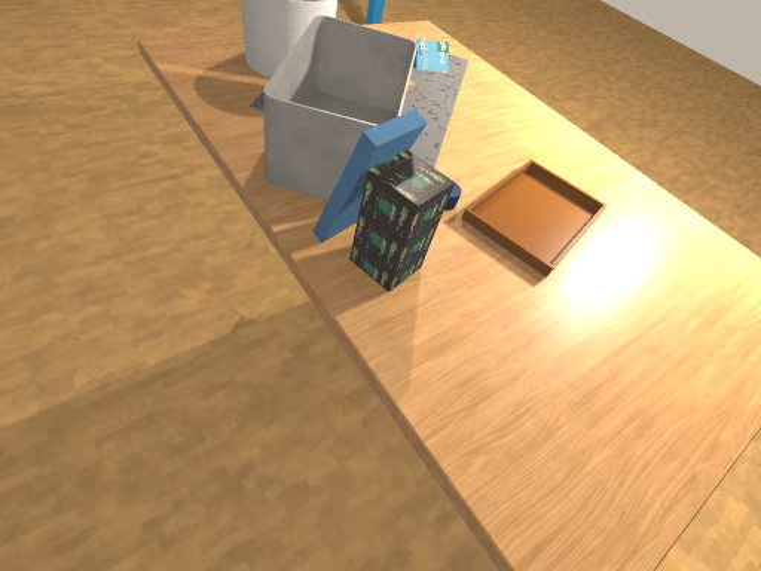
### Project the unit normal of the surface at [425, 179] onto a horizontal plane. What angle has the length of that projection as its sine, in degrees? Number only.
0

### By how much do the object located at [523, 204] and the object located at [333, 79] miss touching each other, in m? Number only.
0.13

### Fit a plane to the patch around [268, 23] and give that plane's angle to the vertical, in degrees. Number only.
2

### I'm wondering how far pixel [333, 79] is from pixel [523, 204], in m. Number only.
0.43

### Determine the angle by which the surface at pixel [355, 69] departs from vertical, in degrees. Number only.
0

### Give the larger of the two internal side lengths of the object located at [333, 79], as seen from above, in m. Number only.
0.30

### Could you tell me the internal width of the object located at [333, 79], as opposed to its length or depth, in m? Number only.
0.18

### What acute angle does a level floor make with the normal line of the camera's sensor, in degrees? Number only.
49

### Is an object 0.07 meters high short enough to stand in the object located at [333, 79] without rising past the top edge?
Yes.

